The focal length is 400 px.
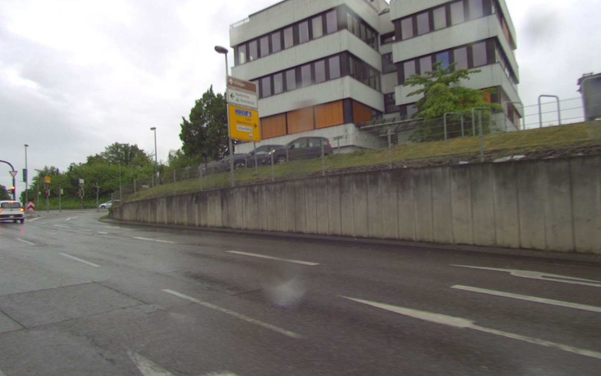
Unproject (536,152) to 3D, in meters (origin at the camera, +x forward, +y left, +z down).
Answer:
(9.65, -5.40, -0.79)

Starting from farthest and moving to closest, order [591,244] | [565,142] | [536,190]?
[565,142] > [536,190] > [591,244]

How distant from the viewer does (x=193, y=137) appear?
122 feet

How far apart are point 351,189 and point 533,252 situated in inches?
199

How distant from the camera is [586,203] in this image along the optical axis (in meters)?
8.65

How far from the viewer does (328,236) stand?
516 inches

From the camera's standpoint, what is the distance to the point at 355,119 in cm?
2813

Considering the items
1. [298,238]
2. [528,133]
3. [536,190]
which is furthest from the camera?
[298,238]

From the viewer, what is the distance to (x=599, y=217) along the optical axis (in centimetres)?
853

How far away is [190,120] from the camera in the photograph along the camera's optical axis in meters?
39.4

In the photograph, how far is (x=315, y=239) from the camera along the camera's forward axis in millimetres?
12831

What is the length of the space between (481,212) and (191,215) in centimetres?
1311

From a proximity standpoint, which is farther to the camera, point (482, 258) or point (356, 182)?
point (356, 182)

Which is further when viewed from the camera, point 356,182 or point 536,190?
point 356,182

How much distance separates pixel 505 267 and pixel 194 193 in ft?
45.5

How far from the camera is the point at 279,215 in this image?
48.4 feet

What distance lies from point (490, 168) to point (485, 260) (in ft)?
6.93

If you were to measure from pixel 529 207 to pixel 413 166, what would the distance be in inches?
120

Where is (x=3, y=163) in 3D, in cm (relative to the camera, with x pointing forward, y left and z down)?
(4135, 3229, -256)

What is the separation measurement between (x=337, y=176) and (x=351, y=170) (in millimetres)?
575

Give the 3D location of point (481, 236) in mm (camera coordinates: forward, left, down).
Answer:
(10013, -4325, 1139)

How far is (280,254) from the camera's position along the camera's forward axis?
48.3ft

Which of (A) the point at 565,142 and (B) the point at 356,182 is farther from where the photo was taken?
(B) the point at 356,182
